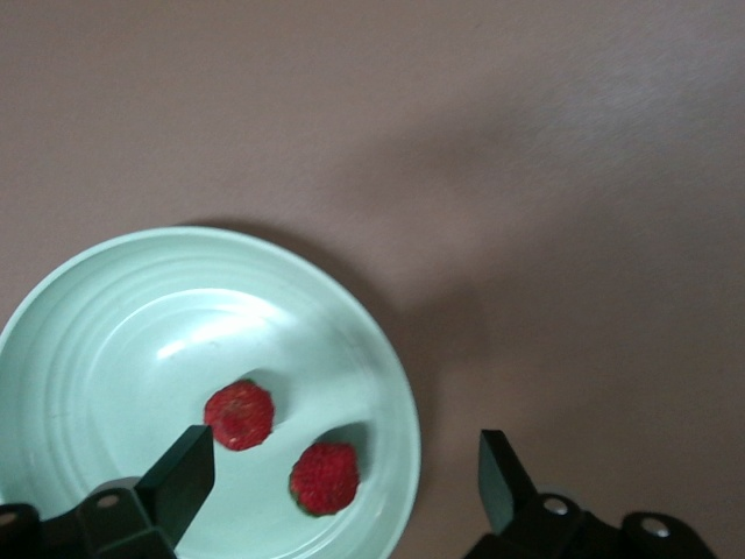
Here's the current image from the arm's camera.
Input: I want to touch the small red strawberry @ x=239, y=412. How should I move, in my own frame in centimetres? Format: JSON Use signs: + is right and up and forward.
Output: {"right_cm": -5.0, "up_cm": 0.3, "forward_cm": 3.3}
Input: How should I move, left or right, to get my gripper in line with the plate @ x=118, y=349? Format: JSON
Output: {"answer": "left"}
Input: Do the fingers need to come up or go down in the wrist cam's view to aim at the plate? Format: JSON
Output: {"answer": "up"}
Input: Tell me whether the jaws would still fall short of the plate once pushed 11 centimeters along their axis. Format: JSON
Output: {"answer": false}
